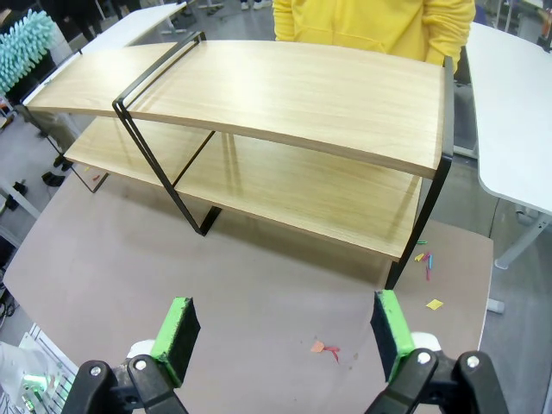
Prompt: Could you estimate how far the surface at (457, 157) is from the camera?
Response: 1.542 m

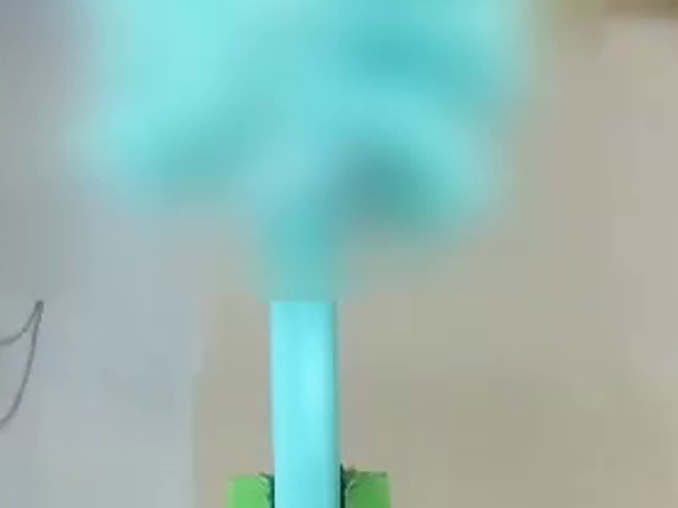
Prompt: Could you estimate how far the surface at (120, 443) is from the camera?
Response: 1.636 m

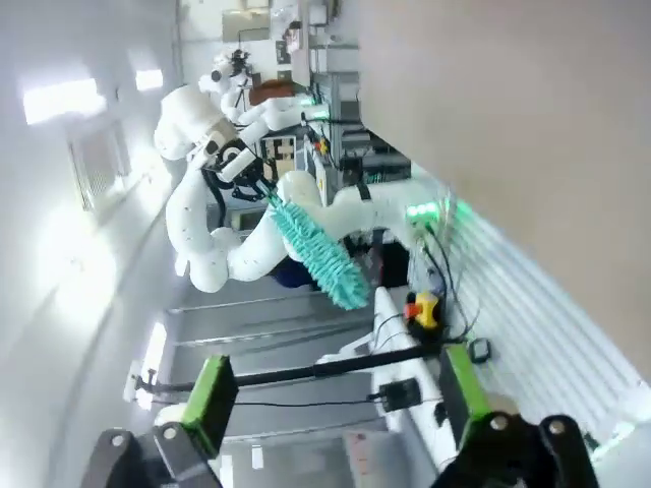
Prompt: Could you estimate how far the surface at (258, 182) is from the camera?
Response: 0.815 m

